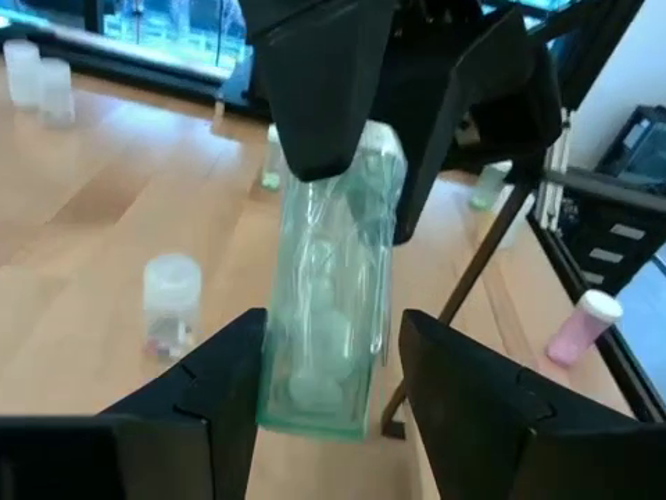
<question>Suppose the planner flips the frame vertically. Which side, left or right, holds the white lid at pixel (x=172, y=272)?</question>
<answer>left</answer>
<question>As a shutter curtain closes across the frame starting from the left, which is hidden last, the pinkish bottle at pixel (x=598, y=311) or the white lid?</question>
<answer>the pinkish bottle</answer>
